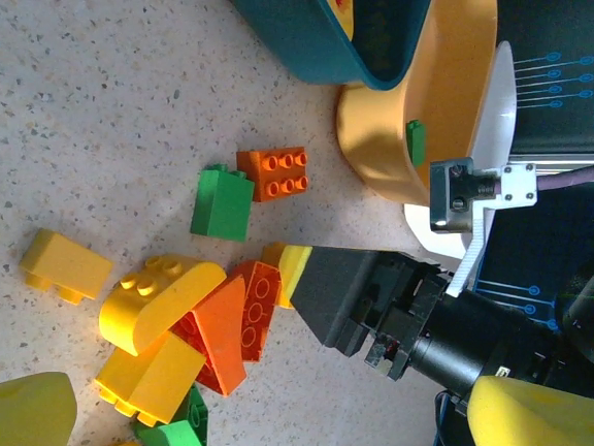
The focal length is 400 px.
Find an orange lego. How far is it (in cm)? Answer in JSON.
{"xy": [277, 170], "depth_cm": 25.8}
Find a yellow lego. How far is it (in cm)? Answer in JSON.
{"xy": [55, 260], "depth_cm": 16.7}
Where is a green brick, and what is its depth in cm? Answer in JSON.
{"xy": [225, 195], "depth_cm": 23.3}
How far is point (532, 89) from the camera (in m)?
0.650
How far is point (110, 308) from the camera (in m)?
0.196
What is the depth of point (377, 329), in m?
0.210
